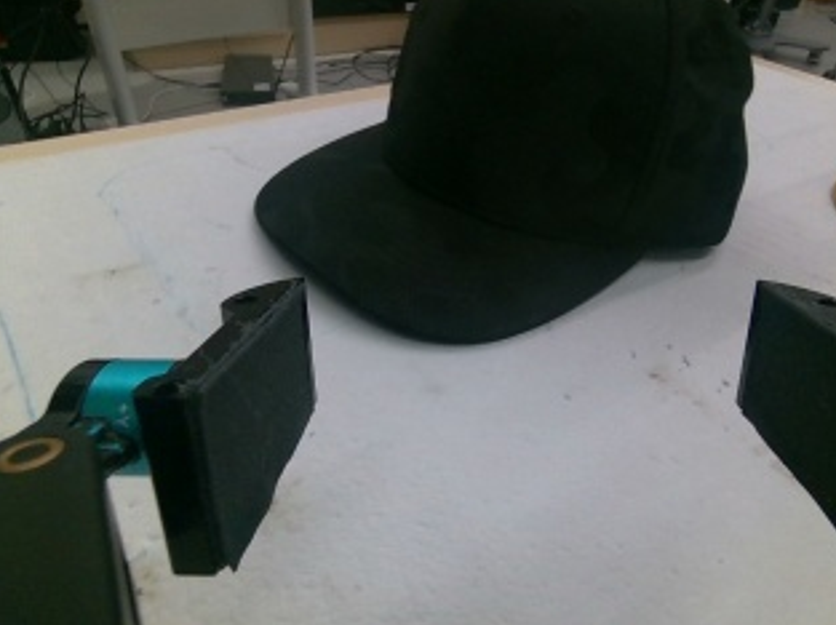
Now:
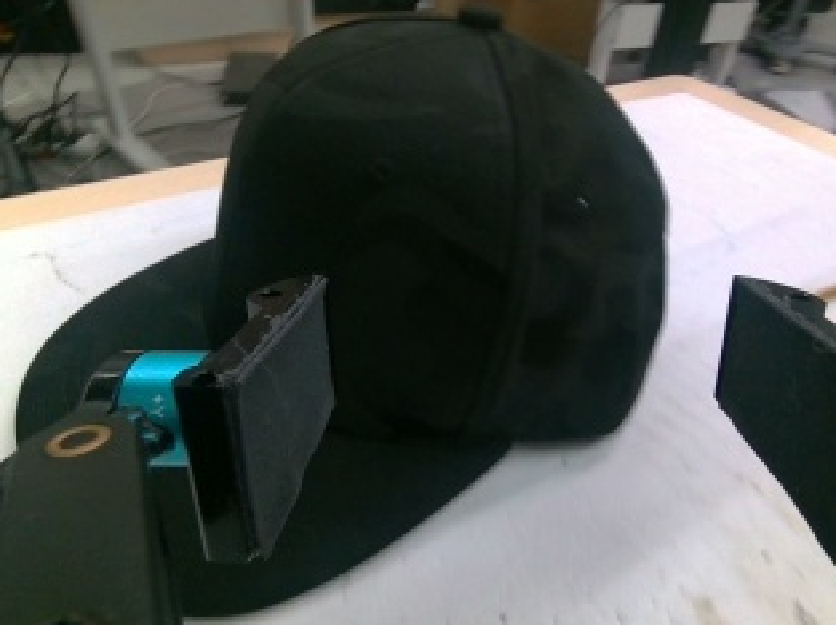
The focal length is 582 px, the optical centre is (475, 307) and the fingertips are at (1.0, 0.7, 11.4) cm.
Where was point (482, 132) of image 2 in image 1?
out of view
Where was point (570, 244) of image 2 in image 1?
[699, 80]
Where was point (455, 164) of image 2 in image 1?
[624, 14]
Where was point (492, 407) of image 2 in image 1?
[645, 201]
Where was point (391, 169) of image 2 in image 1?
[582, 11]
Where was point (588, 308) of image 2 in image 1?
[710, 129]
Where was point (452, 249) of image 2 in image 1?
[622, 76]
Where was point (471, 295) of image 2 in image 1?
[635, 111]
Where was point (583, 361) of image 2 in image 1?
[705, 175]
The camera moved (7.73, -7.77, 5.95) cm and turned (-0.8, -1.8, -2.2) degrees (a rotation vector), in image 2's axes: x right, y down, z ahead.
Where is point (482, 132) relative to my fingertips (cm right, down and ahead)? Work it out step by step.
Same point in image 1: out of view, so can't triangulate
Depth by eye ~ 16.9 cm
Right of the camera = (x - centre x) * depth / focal length = (482 - 475) * 16.9 / 582 = 0.2 cm
Down from the camera = (y - centre y) * depth / focal length = (132 - 307) * 16.9 / 582 = -5.1 cm
From the fingertips = (right, down, depth) - fingertips = (0.2, -5.1, 16.9) - (1.0, 0.7, 11.4) = (-0.8, -5.8, 5.5) cm
Between the fingers? no
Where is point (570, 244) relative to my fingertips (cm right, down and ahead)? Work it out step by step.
Same point in image 1: (699, 80)
Lens distortion: small
Without the rotation = (699, 80) rotated by (0.8, 1.8, 2.2) degrees = (730, 77)
Parallax in y = 77 - 244 = -167 px
Pixels from centre = 77 - 307 = -230 px
Depth = (focal length * move down - pixels from centre * move ahead) / parallax = (582 * (-7.77) - (-230) * 5.95) / (-167) = (-4522.14 - (-1368.5)) / (-167) = -3153.64 / (-167) = 18.9 cm
Right of the camera = (x - centre x) * depth / focal length = (570 - 475) * 18.9 / 582 = 3.1 cm
Down from the camera = (y - centre y) * depth / focal length = (244 - 307) * 18.9 / 582 = -2.0 cm
From the fingertips = (right, down, depth) - fingertips = (3.1, -2.0, 18.9) - (1.0, 0.7, 11.4) = (2.1, -2.7, 7.5) cm
Between the fingers? no
